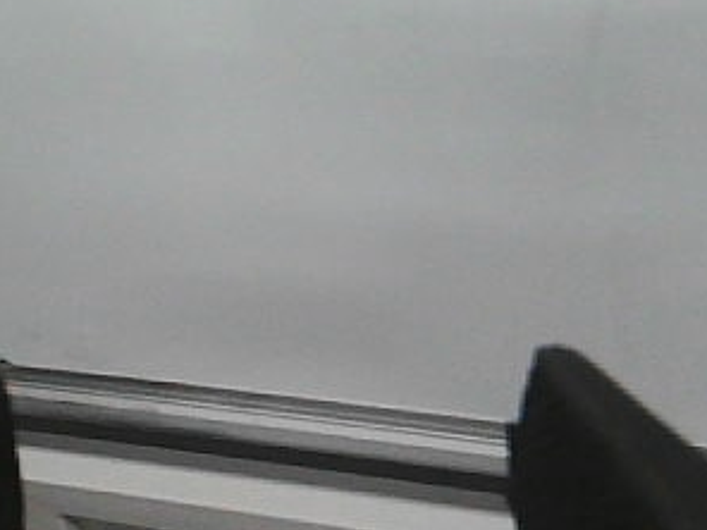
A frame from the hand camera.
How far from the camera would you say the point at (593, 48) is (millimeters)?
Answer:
Approximately 247 millimeters.
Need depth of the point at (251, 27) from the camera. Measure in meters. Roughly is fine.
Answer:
Depth: 0.26 meters.
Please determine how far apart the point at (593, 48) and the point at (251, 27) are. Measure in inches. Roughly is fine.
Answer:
About 3 inches, straight-line.
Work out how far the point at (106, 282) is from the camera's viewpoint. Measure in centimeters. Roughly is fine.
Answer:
Close to 34 centimeters.
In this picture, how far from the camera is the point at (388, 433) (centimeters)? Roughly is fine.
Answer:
35 centimeters or so.
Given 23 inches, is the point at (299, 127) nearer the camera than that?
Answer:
yes
